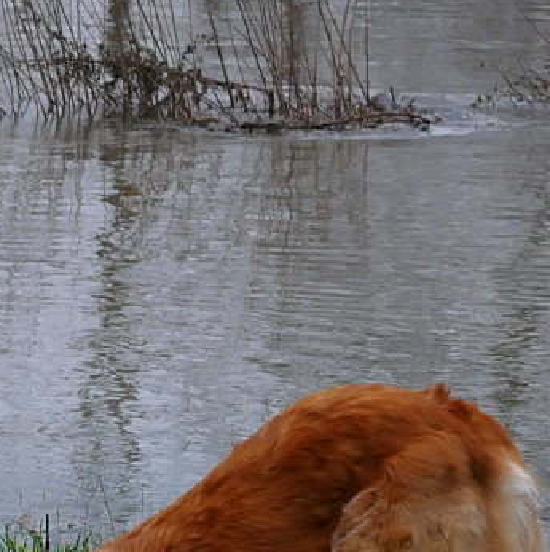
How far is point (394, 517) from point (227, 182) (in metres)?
17.3

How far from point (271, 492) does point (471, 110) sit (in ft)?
69.4

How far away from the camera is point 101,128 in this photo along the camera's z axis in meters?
30.4

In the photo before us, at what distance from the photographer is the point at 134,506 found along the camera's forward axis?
50.5 ft

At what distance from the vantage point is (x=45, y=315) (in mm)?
20727

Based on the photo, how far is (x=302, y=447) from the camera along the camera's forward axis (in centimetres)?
984

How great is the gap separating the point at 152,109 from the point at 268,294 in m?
9.29

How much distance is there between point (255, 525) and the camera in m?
9.70

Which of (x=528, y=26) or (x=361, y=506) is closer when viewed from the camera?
(x=361, y=506)

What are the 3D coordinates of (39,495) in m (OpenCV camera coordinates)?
(-1.00, 0.93, 15.85)

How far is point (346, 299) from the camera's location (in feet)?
69.4

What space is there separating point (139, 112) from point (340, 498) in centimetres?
2117

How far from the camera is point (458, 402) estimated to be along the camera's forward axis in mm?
10014

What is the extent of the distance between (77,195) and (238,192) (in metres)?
1.13

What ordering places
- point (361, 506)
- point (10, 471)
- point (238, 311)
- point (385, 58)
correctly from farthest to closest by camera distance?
1. point (385, 58)
2. point (238, 311)
3. point (10, 471)
4. point (361, 506)

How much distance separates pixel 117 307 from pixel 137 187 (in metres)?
5.58

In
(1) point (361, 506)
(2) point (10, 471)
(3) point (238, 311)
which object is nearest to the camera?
(1) point (361, 506)

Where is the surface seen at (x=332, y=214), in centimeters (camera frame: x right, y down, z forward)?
(38, -41, 2501)

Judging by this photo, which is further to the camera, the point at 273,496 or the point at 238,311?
the point at 238,311

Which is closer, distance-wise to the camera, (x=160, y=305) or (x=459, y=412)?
(x=459, y=412)

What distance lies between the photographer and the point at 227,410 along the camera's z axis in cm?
1761

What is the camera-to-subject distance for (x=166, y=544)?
32.2ft

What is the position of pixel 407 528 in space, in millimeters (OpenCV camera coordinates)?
(338, 646, 9543)
